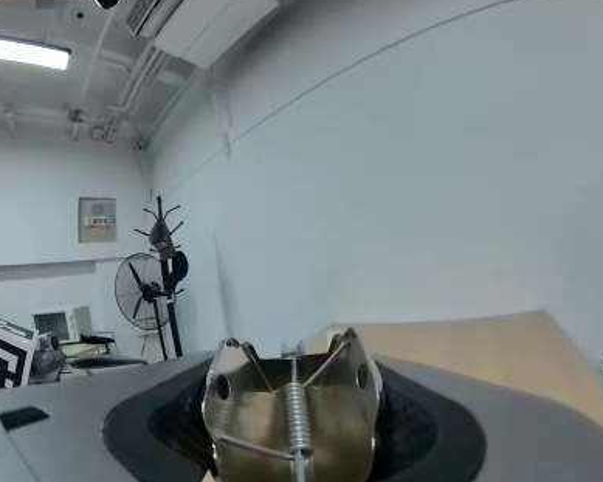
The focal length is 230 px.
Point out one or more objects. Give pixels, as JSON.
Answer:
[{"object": "clip", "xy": [290, 423]}]

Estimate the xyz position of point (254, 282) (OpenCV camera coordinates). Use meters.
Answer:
(-0.324, 0.295, 1.606)

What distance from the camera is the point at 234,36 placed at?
1343 mm

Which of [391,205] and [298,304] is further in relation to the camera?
[298,304]

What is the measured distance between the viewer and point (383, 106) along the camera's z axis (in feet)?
3.358

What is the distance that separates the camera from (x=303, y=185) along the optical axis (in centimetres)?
132.6

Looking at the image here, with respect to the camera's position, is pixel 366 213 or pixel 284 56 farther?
pixel 284 56

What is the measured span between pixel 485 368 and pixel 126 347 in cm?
322.5

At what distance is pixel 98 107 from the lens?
1887mm

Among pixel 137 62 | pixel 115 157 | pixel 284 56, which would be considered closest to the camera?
pixel 284 56

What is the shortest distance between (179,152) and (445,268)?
253.5 centimetres

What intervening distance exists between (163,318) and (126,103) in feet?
7.660

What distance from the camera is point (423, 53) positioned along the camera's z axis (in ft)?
2.858

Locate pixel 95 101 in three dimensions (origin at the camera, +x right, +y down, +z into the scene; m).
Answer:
(-2.248, -1.521, 1.797)

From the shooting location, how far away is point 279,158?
4.659 feet

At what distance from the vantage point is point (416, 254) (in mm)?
987

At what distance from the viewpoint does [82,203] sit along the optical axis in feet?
6.783

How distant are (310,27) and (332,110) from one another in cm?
71.1
